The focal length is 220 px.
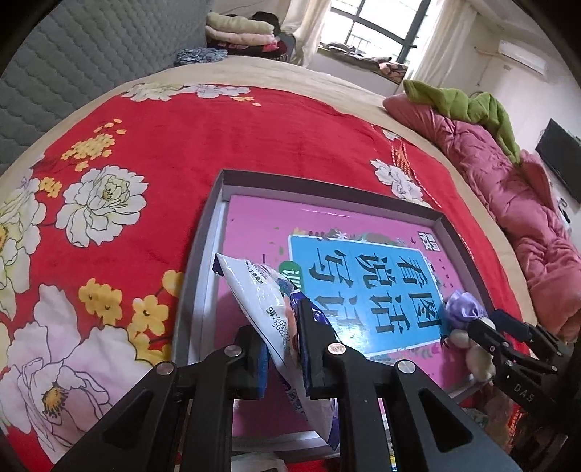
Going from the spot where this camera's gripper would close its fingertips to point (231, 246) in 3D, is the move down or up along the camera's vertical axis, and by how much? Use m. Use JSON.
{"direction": "up", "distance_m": 0.037}

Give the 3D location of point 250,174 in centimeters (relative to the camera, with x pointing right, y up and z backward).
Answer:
(-3.6, 7.3, -20.9)

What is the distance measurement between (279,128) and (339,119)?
0.176 metres

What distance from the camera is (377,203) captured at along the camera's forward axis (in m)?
0.248

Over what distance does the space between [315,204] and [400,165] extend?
10.27 inches

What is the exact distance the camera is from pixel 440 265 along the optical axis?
0.234 metres

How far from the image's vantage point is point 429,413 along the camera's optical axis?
4.4cm

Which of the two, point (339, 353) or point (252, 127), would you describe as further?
point (252, 127)

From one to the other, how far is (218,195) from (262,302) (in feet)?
0.433

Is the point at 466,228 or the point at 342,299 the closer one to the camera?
the point at 342,299

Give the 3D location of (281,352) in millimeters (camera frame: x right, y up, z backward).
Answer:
(-2, -43, -87)

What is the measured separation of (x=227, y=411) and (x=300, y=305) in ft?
0.197

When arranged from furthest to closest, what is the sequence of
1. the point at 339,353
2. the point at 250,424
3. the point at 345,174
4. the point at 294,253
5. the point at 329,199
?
the point at 345,174 → the point at 329,199 → the point at 294,253 → the point at 250,424 → the point at 339,353

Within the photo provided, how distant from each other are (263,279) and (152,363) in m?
0.089

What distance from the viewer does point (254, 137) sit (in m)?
0.290

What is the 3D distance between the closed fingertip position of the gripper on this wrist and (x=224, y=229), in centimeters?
9.5

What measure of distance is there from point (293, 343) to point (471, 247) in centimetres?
36.9

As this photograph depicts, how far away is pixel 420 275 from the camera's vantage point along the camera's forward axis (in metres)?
0.213

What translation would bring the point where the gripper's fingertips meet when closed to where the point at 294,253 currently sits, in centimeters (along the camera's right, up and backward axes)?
(0.7, 3.1, -6.2)

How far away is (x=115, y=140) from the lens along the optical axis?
8.27 inches

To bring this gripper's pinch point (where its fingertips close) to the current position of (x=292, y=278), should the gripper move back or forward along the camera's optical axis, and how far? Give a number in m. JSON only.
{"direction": "forward", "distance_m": 0.044}

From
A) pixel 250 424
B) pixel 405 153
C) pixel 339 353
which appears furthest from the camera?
pixel 405 153

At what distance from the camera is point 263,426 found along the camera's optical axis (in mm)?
100

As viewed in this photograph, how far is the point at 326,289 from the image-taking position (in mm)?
175

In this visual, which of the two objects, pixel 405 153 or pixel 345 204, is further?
pixel 405 153

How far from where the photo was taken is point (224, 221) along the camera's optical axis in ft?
0.641

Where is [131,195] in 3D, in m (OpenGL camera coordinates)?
(-0.148, 0.051, -0.173)
